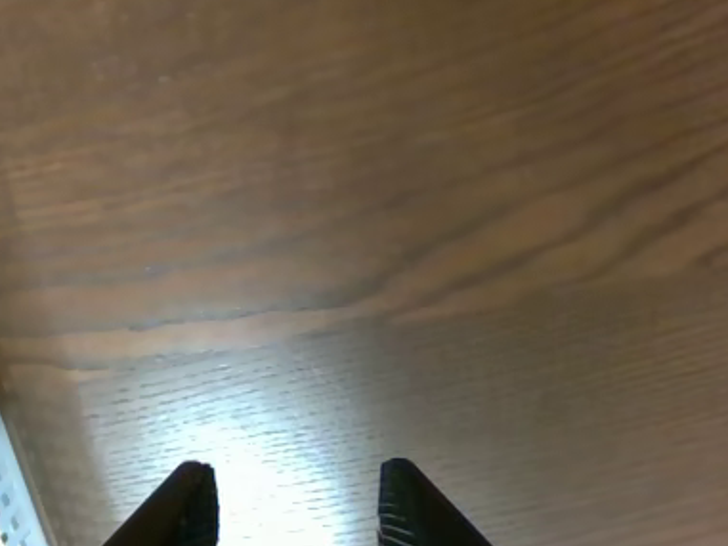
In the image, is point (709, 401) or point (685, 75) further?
point (709, 401)

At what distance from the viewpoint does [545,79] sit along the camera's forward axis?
11.25 inches

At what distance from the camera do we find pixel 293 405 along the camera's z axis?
31.1 cm

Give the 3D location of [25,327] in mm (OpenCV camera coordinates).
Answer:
(-172, 28, 296)

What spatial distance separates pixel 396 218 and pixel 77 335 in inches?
6.65

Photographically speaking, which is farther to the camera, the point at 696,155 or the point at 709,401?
the point at 709,401

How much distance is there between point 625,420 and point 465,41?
7.82 inches

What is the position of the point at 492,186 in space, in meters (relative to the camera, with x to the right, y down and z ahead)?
(0.057, -0.040, 0.294)

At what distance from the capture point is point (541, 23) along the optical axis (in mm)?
281

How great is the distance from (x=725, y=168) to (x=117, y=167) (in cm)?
27.7

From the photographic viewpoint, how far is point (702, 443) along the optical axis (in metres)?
0.326

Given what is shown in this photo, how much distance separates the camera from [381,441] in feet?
1.042

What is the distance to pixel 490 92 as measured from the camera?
0.285 metres

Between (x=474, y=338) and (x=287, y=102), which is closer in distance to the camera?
(x=287, y=102)

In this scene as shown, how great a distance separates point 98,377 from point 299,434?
0.351 ft

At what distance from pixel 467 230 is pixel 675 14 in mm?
125

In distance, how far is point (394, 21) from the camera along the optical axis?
10.90 inches

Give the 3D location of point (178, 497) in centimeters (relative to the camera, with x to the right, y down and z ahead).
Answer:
(-2.4, 2.9, 7.6)

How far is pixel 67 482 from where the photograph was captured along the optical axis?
0.314 m

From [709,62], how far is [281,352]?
23.1 cm

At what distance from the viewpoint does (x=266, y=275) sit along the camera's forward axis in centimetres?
29.7
